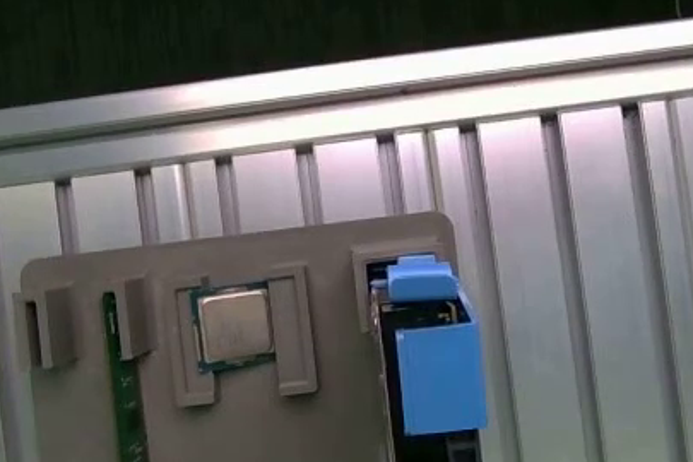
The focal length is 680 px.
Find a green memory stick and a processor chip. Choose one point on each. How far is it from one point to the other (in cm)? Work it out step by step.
Green memory stick: at (124, 435), depth ≈ 29.6 cm
Processor chip: at (235, 325), depth ≈ 30.8 cm
Offset in the image plane ≈ 6.6 cm
Depth offset = 30.8 - 29.6 = 1.2 cm
Total distance = √(offset in the image plane² + depth offset²) = √(6.6² + 1.2²) = 6.7 cm
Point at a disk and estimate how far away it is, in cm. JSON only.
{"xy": [437, 373], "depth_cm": 16.0}
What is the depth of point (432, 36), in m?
1.123
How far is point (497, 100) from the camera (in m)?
0.327
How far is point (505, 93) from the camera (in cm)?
32.8
